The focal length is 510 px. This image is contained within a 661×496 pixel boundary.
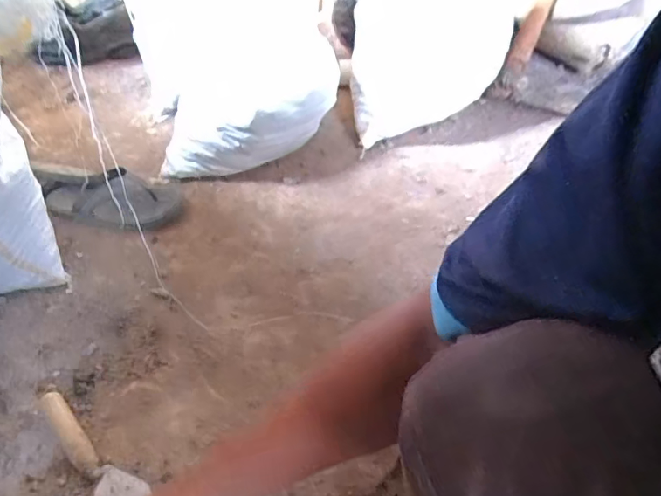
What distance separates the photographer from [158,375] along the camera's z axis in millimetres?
679

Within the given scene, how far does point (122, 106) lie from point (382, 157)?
0.577 m

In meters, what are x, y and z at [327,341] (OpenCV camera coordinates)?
(-0.009, 0.134, 0.734)

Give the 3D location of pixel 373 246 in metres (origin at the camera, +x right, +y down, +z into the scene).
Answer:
(0.064, -0.002, 0.857)

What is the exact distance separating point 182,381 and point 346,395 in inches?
14.12

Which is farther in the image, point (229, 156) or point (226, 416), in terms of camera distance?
point (229, 156)

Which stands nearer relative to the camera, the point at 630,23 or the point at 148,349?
the point at 148,349

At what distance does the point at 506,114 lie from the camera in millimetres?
1086

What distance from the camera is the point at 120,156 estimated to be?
96.4 centimetres

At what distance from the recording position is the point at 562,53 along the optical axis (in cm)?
113.7

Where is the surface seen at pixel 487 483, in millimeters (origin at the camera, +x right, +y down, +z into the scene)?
(65, 101, 235)

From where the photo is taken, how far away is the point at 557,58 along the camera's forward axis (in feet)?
3.753

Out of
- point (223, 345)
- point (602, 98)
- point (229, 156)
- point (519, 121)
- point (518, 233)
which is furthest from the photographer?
point (519, 121)

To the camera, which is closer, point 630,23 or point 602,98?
point 602,98

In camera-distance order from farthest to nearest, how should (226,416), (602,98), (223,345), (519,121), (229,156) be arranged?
(519,121) → (229,156) → (223,345) → (226,416) → (602,98)

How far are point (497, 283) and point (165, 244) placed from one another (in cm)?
64.1

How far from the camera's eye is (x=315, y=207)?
91.4 centimetres

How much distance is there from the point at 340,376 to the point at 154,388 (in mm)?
372

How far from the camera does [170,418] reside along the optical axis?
64.4 centimetres

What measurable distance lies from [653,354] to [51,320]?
2.462ft

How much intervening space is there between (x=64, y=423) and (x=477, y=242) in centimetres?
55.5

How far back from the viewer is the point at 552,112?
106.0 cm

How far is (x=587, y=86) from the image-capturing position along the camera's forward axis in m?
1.118
